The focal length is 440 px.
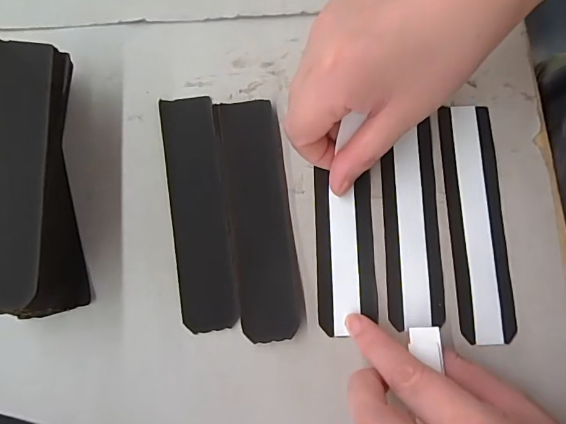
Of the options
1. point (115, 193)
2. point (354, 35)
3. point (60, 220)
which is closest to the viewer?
point (354, 35)

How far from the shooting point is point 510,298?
0.809 feet

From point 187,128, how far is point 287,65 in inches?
2.97

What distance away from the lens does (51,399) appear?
0.235m

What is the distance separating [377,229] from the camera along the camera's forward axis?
10.13 inches

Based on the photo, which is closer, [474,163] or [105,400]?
[105,400]

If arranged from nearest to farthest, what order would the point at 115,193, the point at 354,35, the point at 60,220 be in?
the point at 354,35 < the point at 60,220 < the point at 115,193

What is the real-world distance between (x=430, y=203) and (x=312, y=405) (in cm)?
13.6

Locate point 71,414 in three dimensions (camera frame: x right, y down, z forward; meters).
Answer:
(-0.113, 0.109, 0.233)

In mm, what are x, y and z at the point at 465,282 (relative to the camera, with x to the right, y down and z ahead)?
(105, 40, 250)

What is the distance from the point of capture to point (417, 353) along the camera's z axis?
0.720 feet

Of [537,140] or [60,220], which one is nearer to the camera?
[60,220]

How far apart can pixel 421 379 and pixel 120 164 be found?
0.206 meters

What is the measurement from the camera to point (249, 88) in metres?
0.276

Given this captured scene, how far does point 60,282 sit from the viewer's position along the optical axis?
235 mm

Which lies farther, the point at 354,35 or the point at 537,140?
the point at 537,140

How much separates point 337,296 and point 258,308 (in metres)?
0.045

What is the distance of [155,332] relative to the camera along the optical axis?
9.59 inches

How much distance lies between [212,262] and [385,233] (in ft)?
0.339

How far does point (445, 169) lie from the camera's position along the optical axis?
259 mm

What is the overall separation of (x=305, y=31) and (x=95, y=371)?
9.45 inches

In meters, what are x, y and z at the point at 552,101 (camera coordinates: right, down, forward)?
(0.215, -0.088, 0.349)

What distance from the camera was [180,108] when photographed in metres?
0.273
